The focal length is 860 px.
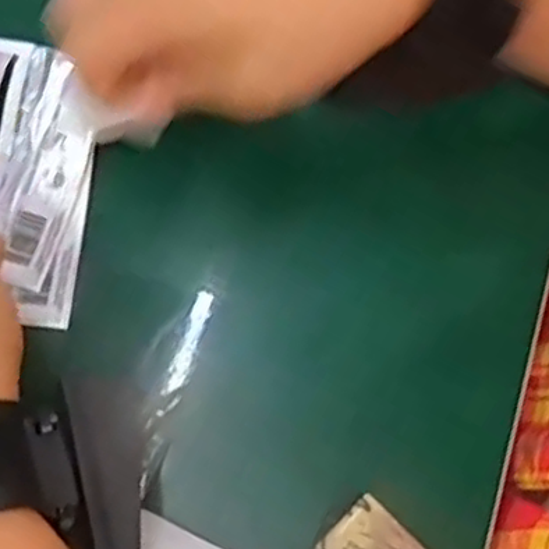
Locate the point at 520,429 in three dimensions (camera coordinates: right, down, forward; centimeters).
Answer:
(11.1, 7.0, 39.0)

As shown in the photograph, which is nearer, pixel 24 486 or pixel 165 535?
pixel 24 486

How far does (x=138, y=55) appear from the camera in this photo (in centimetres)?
30.3

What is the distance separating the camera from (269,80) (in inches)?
11.87

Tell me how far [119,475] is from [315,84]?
0.498 ft

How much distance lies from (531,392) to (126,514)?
206 millimetres

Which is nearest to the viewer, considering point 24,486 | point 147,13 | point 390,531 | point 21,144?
point 24,486

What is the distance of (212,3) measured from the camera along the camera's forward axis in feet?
0.973

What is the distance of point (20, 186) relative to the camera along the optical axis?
14.22 inches

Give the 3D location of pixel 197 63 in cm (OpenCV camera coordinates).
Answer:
(-2.7, -7.4, 30.2)

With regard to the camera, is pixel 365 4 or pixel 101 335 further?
pixel 101 335

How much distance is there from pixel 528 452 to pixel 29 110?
0.857 ft

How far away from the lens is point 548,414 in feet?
1.275

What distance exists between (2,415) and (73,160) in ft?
0.427

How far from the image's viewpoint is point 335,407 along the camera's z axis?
37.4 cm

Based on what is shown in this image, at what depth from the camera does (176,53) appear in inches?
11.89

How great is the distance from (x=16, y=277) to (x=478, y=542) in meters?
0.219

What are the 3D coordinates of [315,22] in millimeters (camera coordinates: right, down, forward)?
(14, -85, 293)

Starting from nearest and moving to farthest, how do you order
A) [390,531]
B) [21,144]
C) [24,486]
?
[24,486], [390,531], [21,144]

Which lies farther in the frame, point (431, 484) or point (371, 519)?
point (431, 484)

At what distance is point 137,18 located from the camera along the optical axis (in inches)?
11.83

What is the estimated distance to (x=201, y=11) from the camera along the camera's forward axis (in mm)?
298
